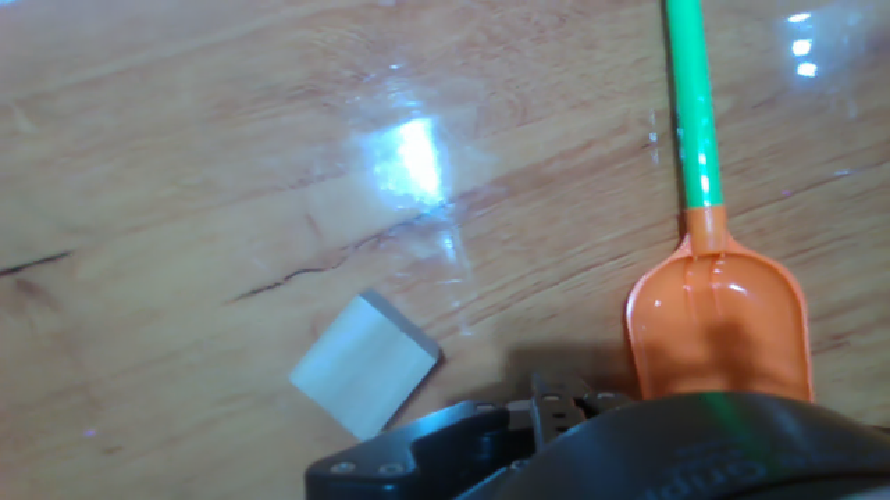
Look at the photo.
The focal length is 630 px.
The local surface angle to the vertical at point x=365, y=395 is 86 degrees.
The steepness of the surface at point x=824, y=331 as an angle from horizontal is 0 degrees.
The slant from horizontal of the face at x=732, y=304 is 26 degrees.
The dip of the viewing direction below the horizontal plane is 90 degrees.
